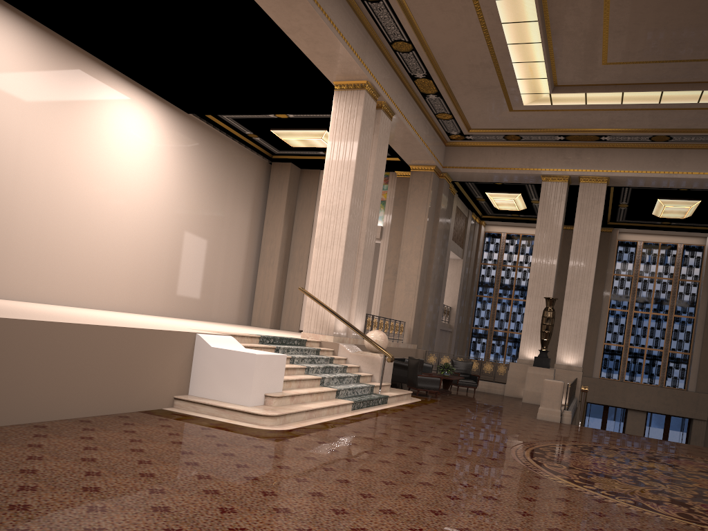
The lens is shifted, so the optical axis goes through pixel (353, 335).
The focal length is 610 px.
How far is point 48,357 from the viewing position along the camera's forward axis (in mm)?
5823

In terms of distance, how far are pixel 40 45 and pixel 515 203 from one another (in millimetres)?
14760

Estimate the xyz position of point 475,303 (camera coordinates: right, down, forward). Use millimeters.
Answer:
(5033, -1337, 25266)

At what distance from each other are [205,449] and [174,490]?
1.40 m

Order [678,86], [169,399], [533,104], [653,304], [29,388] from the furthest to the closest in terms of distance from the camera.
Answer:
[653,304]
[533,104]
[678,86]
[169,399]
[29,388]

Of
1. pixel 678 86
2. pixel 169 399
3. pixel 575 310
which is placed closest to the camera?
pixel 169 399

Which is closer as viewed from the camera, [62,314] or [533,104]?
[62,314]

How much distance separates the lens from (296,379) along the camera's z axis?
29.6 feet

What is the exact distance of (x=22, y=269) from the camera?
475 inches

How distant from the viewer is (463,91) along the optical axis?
14651 mm

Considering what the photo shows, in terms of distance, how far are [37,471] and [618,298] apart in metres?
22.8

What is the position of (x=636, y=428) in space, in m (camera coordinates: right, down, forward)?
(10.27, 3.38, 22.16)

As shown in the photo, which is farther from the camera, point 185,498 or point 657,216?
point 657,216

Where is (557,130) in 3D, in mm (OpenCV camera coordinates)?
(5436, -5476, 16262)

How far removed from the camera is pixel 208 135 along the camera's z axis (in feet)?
55.5

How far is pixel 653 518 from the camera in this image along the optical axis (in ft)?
17.1

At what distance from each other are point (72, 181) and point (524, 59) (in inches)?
387

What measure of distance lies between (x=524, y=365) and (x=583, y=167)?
569cm

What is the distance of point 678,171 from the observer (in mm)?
15950

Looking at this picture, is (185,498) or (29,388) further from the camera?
(29,388)

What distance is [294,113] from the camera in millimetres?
14901

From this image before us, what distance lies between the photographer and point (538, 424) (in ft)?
36.8

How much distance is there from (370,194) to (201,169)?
5877mm
